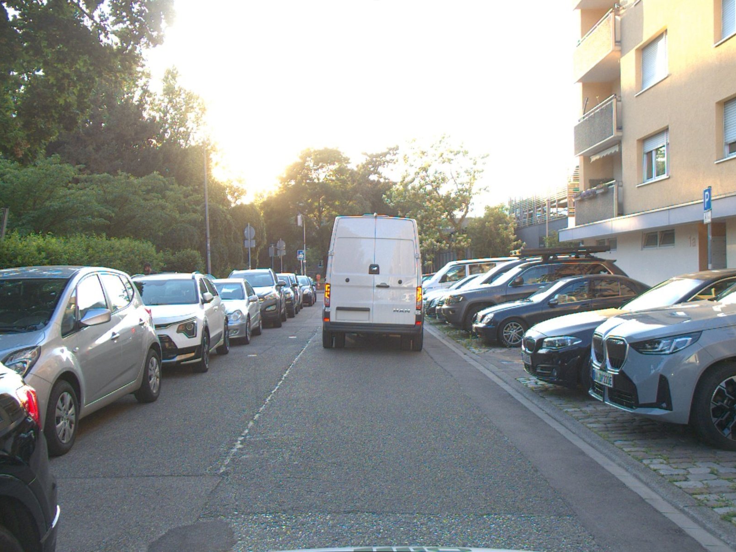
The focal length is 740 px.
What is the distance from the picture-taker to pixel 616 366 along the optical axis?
281 inches

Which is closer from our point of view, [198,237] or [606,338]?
[606,338]

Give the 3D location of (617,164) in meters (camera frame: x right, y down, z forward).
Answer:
(9.69, -4.13, 28.74)

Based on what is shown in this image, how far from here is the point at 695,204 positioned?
60.0ft

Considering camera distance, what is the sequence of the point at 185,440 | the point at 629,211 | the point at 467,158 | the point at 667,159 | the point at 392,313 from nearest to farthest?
the point at 185,440 < the point at 392,313 < the point at 667,159 < the point at 629,211 < the point at 467,158

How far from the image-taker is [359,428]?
23.7ft

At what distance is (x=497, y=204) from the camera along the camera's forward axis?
2552 inches

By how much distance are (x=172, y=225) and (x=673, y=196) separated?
74.6ft

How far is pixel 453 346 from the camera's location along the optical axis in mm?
16491

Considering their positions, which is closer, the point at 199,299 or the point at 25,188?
the point at 199,299

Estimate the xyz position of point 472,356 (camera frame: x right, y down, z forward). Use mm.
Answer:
(2017, 1483, 14412)

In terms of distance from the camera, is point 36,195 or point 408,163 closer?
point 36,195

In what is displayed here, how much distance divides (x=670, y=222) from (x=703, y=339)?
1441 cm

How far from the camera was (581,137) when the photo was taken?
1119 inches

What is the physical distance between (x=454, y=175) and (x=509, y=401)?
55.0 metres

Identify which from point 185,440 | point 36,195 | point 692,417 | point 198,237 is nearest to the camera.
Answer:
point 692,417

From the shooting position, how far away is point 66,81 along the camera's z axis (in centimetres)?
1301

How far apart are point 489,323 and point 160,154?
36.8 meters

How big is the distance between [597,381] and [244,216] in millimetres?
38719

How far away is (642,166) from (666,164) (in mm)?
1850

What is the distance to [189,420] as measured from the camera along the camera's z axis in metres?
7.77

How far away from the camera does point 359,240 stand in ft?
46.2

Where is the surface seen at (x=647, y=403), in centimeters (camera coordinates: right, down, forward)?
(251, 110, 667)
